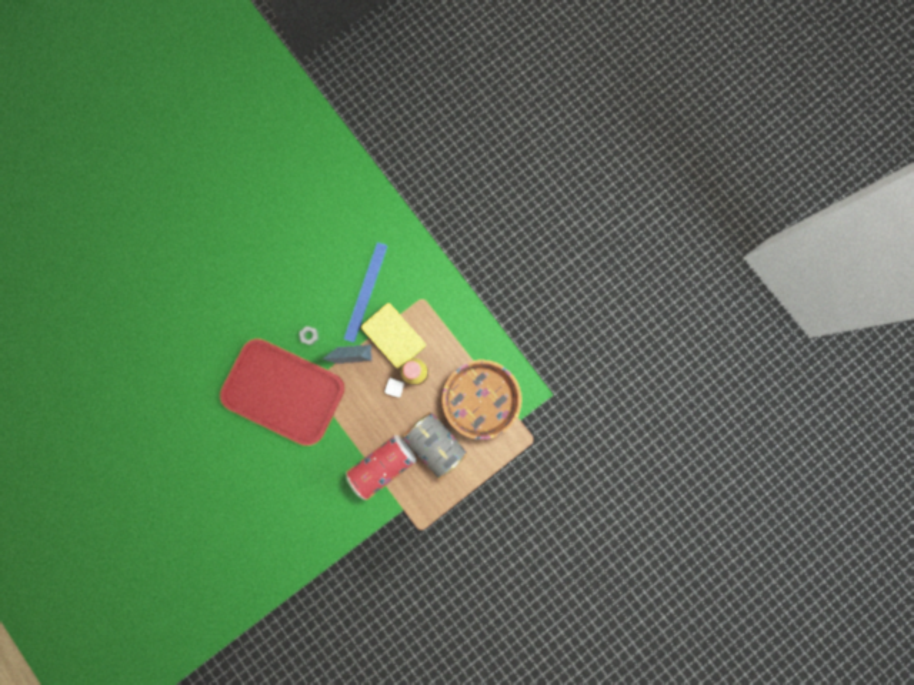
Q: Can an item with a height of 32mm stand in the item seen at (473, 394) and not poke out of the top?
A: yes
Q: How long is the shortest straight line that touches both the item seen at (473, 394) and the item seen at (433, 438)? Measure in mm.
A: 17
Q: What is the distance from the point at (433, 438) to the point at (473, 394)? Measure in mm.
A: 133
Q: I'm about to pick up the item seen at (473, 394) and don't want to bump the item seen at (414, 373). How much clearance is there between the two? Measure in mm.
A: 40
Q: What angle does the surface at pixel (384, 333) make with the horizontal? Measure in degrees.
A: 0
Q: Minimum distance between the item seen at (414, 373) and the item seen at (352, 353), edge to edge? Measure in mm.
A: 70
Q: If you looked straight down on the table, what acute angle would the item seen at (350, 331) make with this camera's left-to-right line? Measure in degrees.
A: 72
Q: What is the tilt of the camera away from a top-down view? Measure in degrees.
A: 6
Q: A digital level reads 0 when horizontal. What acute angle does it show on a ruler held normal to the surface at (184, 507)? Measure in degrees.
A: 90
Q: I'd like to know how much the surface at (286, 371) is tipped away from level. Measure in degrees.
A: 0
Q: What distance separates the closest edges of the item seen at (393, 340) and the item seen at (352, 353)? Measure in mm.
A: 9
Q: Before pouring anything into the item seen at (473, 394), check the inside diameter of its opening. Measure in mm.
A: 138
